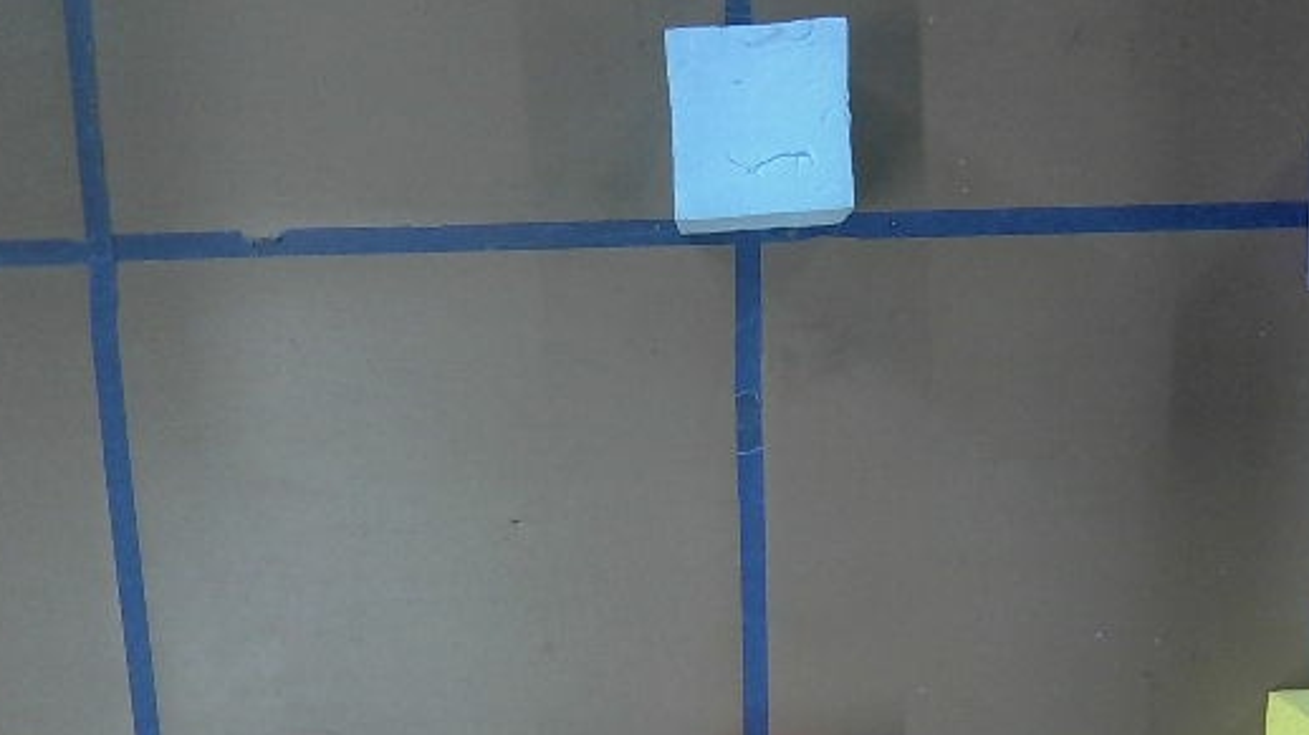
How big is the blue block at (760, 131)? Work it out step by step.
True size ≈ 6.3 cm
Endpoints: (754, 25), (767, 226)
Apparent size = √((767 − 754)² + (226 − 25)²) = 201 px
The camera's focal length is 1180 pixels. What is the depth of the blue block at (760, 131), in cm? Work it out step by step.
Distance = focal length × true size ÷ apparent size = 1180 × 6.3 ÷ 201 = 37.0 cm
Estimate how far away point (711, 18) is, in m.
0.430
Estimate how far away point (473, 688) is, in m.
0.470
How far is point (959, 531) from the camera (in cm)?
46.0
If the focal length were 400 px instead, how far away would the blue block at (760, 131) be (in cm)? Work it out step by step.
Distance = focal length × true size ÷ apparent size = 400 × 6.3 ÷ 201 = 12.5 cm
